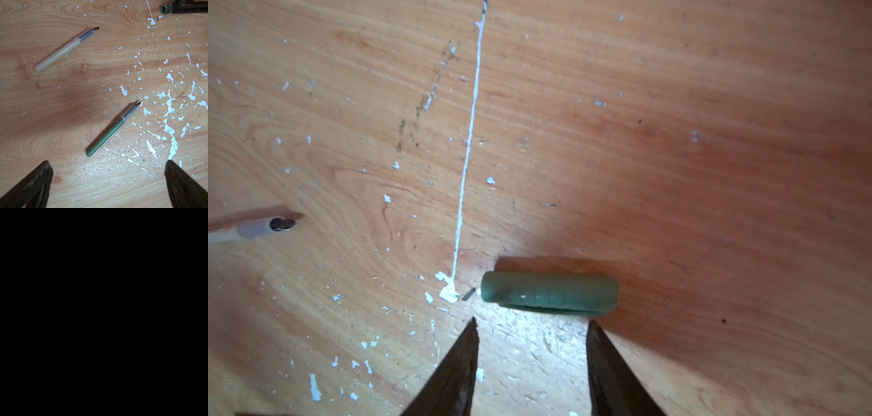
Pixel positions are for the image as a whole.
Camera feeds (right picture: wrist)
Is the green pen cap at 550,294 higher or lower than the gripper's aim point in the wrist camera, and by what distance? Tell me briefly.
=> 0.5 in up.
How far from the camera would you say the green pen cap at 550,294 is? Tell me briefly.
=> Somewhere near 3.8 in.
